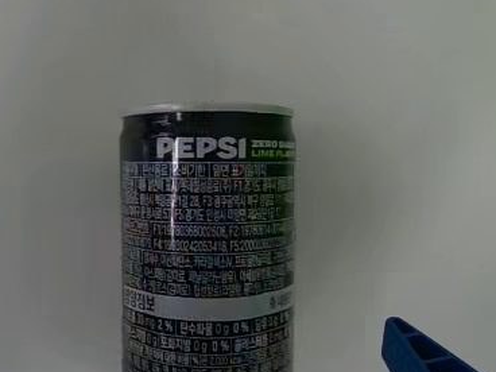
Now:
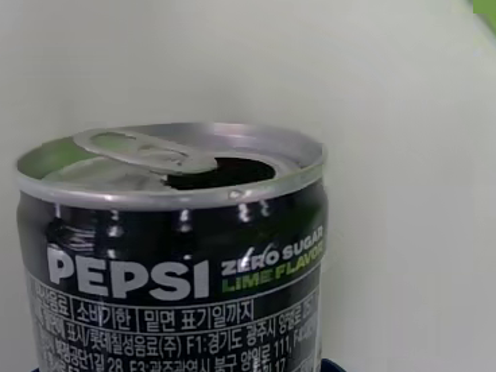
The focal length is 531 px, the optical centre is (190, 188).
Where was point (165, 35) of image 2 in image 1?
[303, 57]
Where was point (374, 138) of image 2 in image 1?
[424, 191]
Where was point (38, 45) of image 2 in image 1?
[209, 28]
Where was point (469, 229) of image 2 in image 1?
[467, 283]
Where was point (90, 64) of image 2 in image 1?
[242, 57]
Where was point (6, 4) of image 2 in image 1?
out of view
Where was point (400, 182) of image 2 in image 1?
[431, 230]
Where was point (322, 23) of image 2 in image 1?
[419, 93]
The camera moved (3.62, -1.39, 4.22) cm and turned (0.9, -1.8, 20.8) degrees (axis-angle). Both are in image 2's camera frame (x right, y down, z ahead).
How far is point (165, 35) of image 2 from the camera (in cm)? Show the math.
Match in image 1: (303, 57)
Lens distortion: small
With the camera's turn undone = (303, 57) rotated by (-0.9, 1.8, -20.8) degrees = (267, 30)
Shift in x = 267 - 165 = 102 px
Pixels from centre = 267 - 190 = 77 px
Depth = (focal length * move right - pixels from centre * move ahead) / shift = (531 * 3.62 - 77 * 4.22) / 102 = (1922.22 - 324.94) / 102 = 1597.28 / 102 = 15.7 cm
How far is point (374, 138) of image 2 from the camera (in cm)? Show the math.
Match in image 1: (424, 191)
Lens distortion: small
With the camera's turn undone = (424, 191) rotated by (-0.9, 1.8, -20.8) degrees = (431, 112)
Shift in x = 431 - 374 = 57 px
Pixels from centre = 431 - 190 = 241 px
Depth = (focal length * move right - pixels from centre * move ahead) / shift = (531 * 3.62 - 241 * 4.22) / 57 = (1922.22 - 1017.02) / 57 = 905.2 / 57 = 15.9 cm
